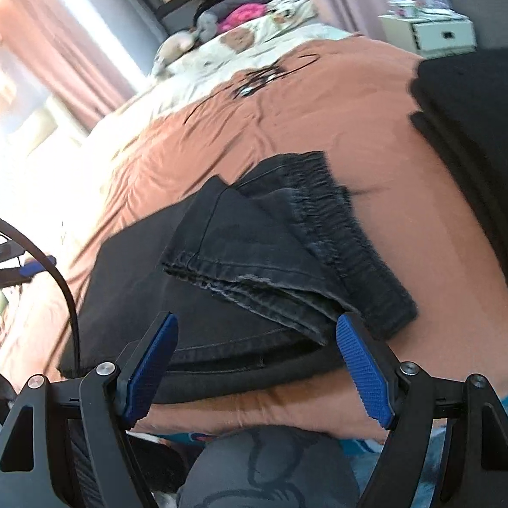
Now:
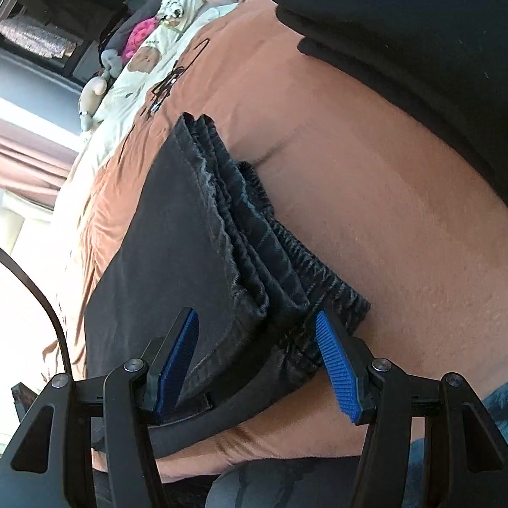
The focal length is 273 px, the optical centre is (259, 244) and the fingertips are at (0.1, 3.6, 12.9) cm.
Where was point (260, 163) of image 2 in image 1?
[354, 194]
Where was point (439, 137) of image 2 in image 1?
[486, 235]
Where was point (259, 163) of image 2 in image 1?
[353, 193]
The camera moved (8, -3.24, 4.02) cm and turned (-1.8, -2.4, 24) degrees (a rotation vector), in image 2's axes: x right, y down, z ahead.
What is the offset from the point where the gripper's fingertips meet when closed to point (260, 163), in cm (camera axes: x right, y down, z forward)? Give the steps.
In image 1: (354, 194)
Lens distortion: small
With the camera's turn undone = (354, 194) rotated by (1.8, 2.4, -24) degrees = (336, 147)
Disparity in x = 336 - 260 = 76 px
Pixels from centre = 336 - 259 = 77 px
Depth = (focal length * move right - pixels from centre * move ahead) / disparity = (273 * 8 - 77 * 4.02) / 76 = (2184 - 309.54) / 76 = 1874.46 / 76 = 24.7 cm
Right of the camera ≈ 0.1 cm
Down from the camera ≈ -7.5 cm
Offset = (right, down, depth) - fingertips = (0.1, -7.5, 24.7) - (0.1, 3.6, 12.9) = (0.0, -11.1, 11.8) cm
Is that point where the fingertips would close? no
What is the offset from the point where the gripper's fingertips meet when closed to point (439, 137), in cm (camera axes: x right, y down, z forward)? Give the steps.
In image 1: (486, 235)
Lens distortion: too large to triangulate
Depth by eye ≈ 14.2 cm
Right of the camera ≈ 12.0 cm
Down from the camera ≈ -7.1 cm
Offset = (right, down, depth) - fingertips = (12.0, -7.1, 14.2) - (0.1, 3.6, 12.9) = (11.9, -10.7, 1.3) cm
Is that point where the fingertips would close? no
